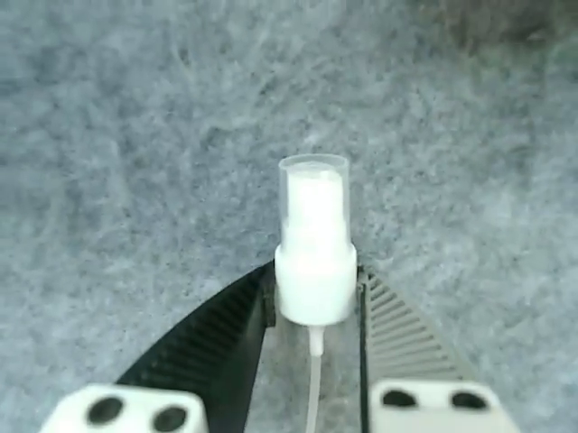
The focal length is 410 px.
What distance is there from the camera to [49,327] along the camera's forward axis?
129mm

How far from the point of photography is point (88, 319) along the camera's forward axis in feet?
0.415

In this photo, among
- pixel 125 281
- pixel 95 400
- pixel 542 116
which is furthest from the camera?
pixel 125 281

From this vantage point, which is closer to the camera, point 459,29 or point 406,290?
point 459,29

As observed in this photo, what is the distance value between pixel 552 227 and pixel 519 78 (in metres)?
0.040

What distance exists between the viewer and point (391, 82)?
0.313 feet

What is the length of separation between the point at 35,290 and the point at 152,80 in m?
0.075

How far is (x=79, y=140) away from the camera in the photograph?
0.105 meters

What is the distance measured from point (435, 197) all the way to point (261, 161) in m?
0.046

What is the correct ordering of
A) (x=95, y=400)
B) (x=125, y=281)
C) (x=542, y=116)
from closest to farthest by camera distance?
(x=95, y=400), (x=542, y=116), (x=125, y=281)

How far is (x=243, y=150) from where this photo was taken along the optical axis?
10.3 centimetres

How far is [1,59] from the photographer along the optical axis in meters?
0.098

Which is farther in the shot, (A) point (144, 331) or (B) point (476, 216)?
(A) point (144, 331)

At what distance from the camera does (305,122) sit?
100 mm

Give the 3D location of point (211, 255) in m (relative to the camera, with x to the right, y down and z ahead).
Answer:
(-0.022, 0.012, 0.116)

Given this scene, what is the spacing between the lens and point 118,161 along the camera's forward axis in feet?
0.349

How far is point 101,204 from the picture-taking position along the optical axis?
4.39 inches

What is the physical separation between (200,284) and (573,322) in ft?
0.352

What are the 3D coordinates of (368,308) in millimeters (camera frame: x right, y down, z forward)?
(20, 24, 102)

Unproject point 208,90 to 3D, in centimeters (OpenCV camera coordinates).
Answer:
(-1.9, -3.0, 9.8)

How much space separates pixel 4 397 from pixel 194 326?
0.094 m

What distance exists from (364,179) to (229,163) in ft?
0.114
